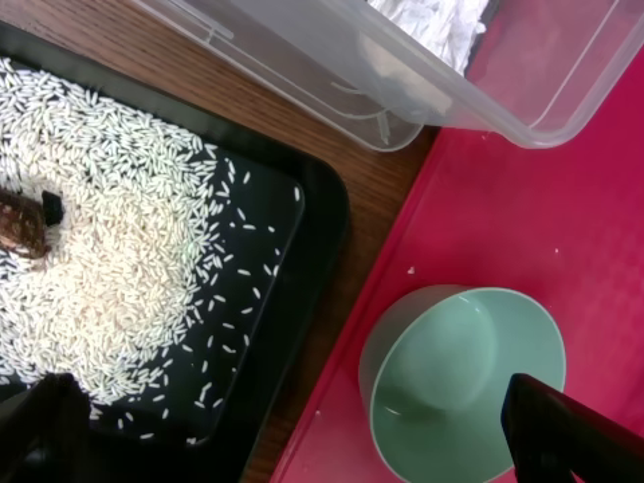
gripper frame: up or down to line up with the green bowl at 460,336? Down
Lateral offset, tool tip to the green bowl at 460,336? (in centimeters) Right: 10.5 centimeters
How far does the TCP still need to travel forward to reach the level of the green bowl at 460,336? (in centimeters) 15.1 centimeters
